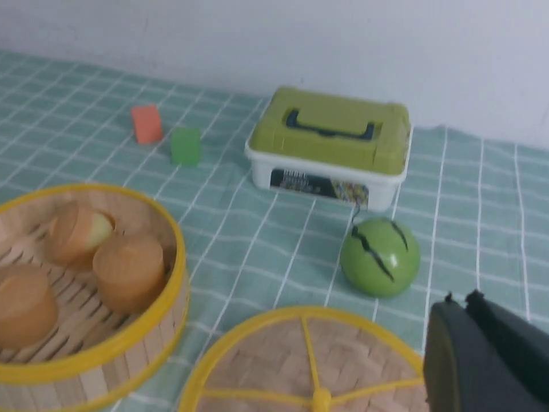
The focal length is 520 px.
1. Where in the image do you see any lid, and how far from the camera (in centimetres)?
column 278, row 361, 43.4 cm
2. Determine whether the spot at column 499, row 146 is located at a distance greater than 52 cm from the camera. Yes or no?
Yes
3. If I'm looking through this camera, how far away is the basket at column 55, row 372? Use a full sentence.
The basket at column 55, row 372 lies at roughly 38.7 cm from the camera.
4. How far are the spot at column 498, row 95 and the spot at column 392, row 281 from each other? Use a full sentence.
Measured point to point, the spot at column 498, row 95 and the spot at column 392, row 281 are 38.1 cm apart.
